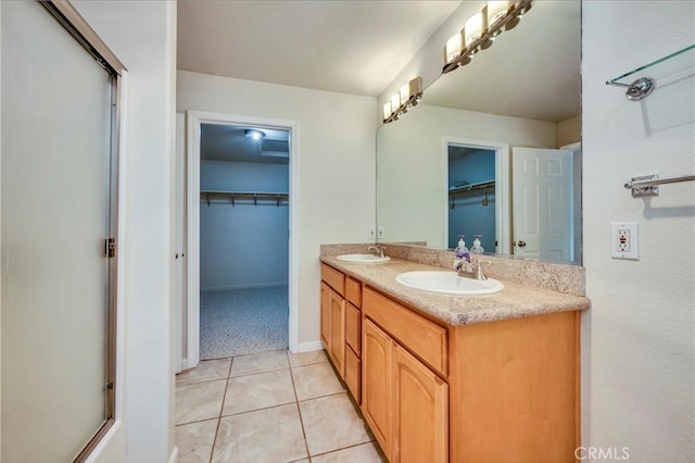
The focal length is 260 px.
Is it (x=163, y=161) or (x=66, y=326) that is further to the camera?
(x=163, y=161)

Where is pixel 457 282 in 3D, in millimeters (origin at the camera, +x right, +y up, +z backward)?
(566, -260, -1355)

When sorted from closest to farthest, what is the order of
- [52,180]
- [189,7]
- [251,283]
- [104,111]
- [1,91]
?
[1,91]
[52,180]
[104,111]
[189,7]
[251,283]

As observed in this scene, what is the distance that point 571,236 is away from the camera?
3.32 ft

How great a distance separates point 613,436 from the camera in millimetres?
871

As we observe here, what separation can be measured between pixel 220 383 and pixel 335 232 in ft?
4.78

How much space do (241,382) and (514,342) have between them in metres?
1.81

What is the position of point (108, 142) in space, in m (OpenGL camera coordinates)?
(-0.97, 0.36, -1.07)

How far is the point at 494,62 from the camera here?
139cm

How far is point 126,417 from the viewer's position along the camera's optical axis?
3.62ft

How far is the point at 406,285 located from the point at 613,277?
2.23 ft

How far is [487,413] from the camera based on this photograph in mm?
814

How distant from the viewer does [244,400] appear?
1689mm

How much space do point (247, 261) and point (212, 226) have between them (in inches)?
33.1

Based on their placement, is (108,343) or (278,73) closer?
(108,343)

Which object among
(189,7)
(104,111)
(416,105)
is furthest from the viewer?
(416,105)

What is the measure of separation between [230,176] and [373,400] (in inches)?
173

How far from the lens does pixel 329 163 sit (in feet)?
8.03

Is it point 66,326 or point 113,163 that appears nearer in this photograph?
point 66,326

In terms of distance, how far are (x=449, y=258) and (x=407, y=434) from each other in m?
0.99

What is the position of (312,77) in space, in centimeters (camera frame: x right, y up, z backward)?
(-30, 130, -224)

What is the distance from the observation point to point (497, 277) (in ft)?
4.26

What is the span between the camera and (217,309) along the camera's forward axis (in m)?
3.55
